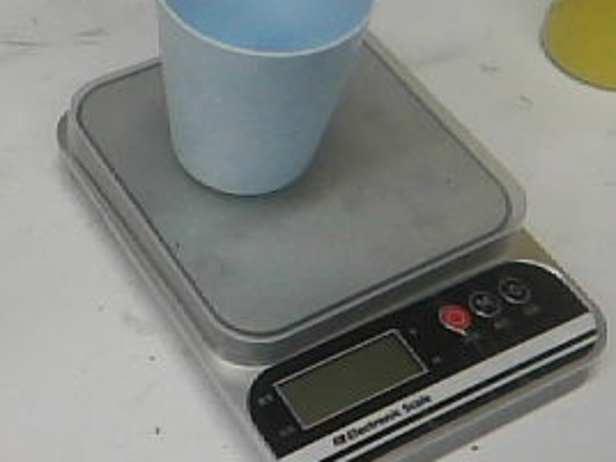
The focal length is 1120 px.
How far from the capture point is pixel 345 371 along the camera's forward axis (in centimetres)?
41.2

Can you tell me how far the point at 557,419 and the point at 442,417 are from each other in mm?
53

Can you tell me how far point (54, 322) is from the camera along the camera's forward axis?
1.417 ft

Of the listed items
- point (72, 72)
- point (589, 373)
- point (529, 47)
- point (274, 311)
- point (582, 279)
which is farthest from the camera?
point (529, 47)

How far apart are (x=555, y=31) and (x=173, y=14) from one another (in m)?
0.256

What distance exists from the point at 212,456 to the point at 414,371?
0.262 ft

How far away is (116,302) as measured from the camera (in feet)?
1.452

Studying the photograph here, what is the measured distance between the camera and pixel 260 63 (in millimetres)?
369

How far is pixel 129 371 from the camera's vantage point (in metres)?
0.422

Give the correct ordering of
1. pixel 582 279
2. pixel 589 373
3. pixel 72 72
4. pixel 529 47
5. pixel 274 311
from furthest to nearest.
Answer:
pixel 529 47
pixel 72 72
pixel 582 279
pixel 589 373
pixel 274 311

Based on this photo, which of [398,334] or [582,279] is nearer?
[398,334]

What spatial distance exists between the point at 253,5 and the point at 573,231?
0.172 metres

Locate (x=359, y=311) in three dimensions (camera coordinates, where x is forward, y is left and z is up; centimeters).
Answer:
(42.1, -1.9, -3.0)

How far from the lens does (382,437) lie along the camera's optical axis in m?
0.399

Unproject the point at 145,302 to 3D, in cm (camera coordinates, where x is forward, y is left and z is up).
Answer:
(44.4, 6.4, -2.8)

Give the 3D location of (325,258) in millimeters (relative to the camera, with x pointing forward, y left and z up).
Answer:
(426, -6, -10)

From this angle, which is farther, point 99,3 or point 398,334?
point 99,3

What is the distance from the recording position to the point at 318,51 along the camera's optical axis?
1.210 ft

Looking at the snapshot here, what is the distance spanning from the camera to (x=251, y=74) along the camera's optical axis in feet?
1.225

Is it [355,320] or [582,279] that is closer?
[355,320]

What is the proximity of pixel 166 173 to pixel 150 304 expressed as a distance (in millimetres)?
52

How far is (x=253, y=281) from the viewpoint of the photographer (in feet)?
1.358
